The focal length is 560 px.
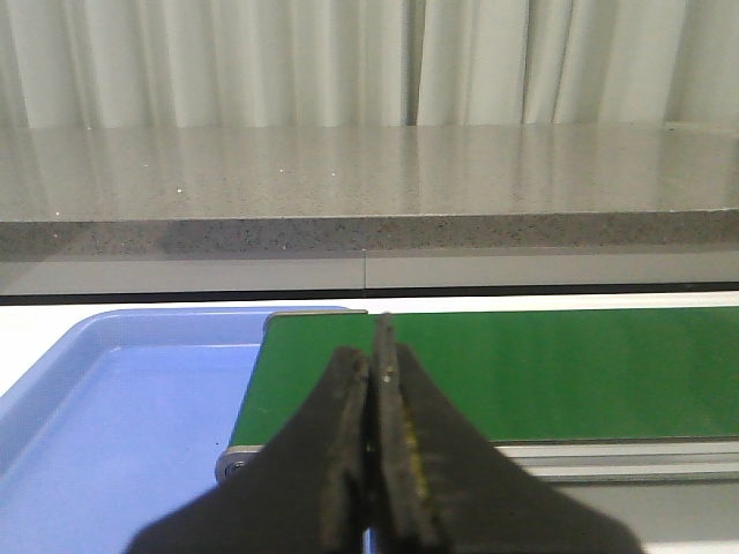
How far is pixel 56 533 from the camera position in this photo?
1.073 feet

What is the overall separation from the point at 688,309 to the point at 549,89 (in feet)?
2.35

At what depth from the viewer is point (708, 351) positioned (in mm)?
380

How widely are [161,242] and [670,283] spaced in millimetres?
546

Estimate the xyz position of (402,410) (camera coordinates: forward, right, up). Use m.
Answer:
(0.088, 0.005, -0.025)

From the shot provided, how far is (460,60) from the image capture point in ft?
3.40

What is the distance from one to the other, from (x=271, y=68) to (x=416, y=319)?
73.3 centimetres

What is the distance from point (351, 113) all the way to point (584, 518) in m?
1.04

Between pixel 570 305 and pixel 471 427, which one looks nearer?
pixel 471 427

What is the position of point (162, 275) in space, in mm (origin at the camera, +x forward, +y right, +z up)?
(610, -223, -26)

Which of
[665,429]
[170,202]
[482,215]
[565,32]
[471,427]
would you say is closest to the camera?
[471,427]

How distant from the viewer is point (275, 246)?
0.60m

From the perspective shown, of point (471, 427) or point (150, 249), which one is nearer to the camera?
point (471, 427)

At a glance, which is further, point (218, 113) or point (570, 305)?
point (218, 113)

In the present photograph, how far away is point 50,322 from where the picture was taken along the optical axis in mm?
571

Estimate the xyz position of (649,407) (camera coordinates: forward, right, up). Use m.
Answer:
(0.326, 0.159, -0.089)

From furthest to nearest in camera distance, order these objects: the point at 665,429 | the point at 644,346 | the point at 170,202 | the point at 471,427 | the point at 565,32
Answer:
1. the point at 565,32
2. the point at 170,202
3. the point at 644,346
4. the point at 665,429
5. the point at 471,427

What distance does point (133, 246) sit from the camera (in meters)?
0.59

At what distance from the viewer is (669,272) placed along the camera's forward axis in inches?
24.12

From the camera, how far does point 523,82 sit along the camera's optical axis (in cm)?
105.8

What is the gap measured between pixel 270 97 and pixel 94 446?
2.521 ft

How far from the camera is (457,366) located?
0.37 metres

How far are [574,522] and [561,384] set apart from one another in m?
0.31
